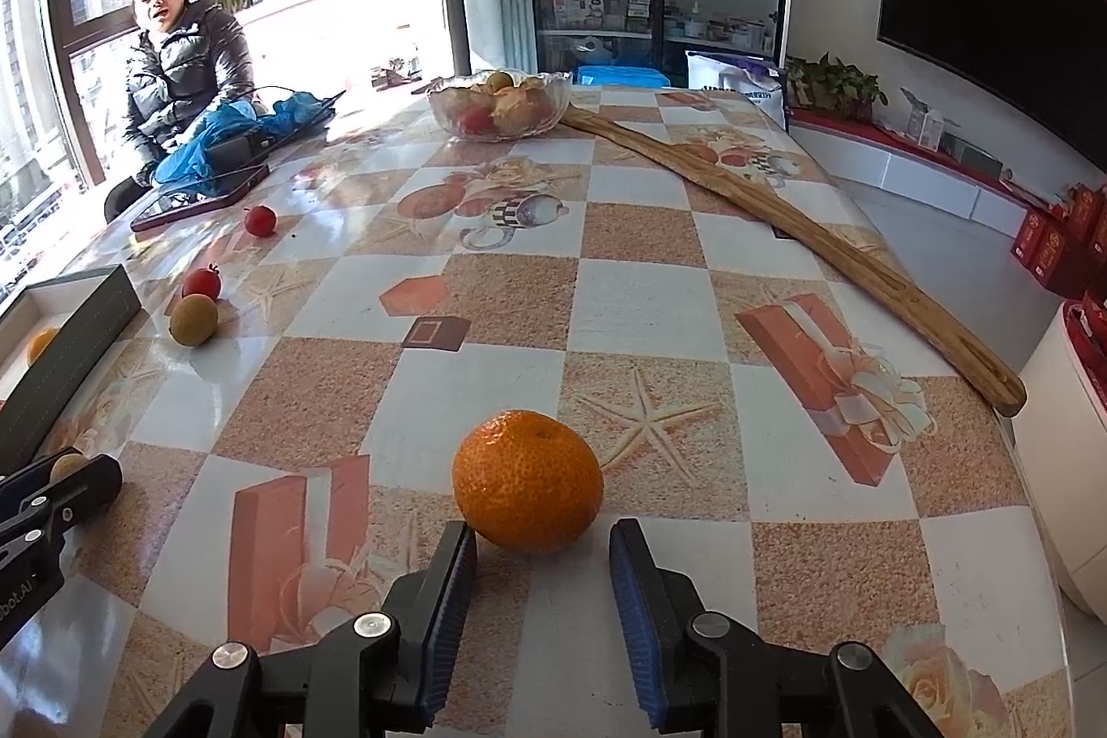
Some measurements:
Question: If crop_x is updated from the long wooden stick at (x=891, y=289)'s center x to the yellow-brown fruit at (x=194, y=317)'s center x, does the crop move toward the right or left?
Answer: Left

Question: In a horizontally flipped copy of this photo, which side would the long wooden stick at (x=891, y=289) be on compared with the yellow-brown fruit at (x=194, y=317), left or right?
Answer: Left

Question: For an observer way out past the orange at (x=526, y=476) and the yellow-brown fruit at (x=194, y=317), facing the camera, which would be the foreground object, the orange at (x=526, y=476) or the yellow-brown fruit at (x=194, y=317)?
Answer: The yellow-brown fruit

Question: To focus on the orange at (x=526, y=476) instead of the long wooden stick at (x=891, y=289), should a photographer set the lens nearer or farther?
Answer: Nearer

